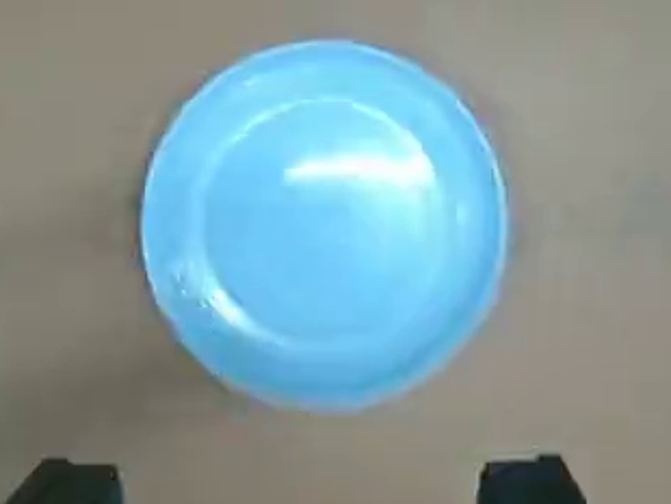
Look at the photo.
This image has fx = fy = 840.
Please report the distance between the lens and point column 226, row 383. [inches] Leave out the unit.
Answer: 18.8
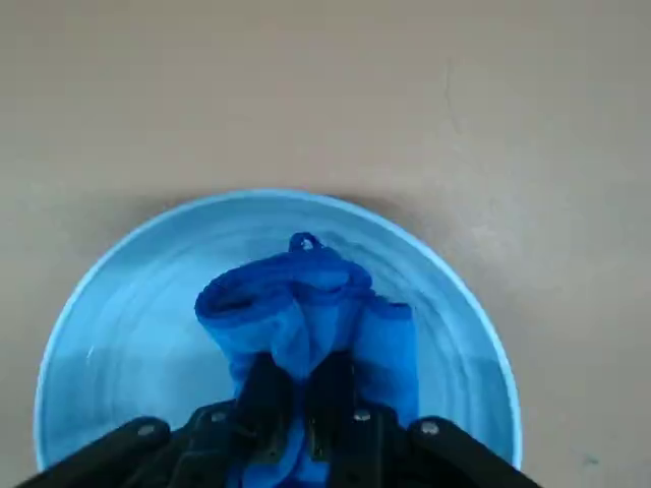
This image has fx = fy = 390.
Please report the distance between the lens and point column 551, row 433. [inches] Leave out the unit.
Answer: 6.9
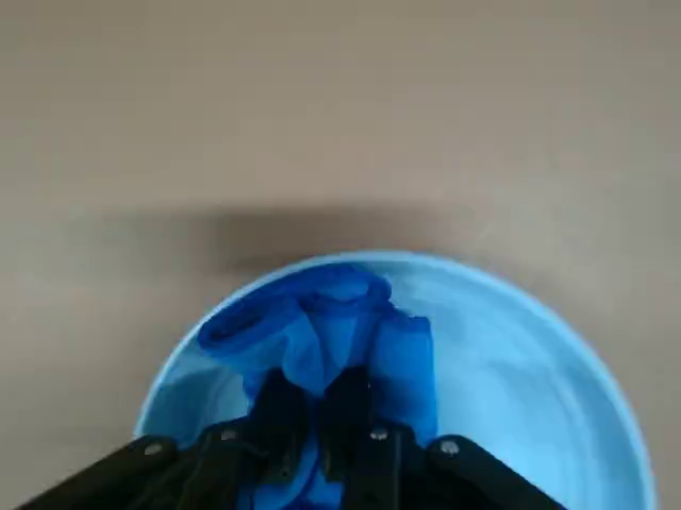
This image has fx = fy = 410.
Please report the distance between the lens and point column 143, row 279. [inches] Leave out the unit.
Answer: 7.3
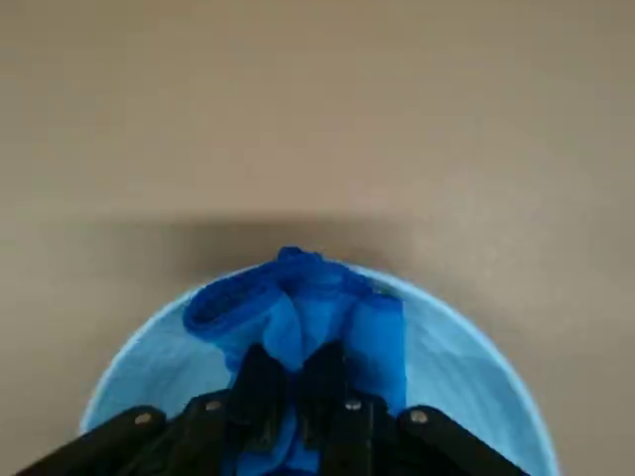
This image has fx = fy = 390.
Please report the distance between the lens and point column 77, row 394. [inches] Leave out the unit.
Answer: 7.3
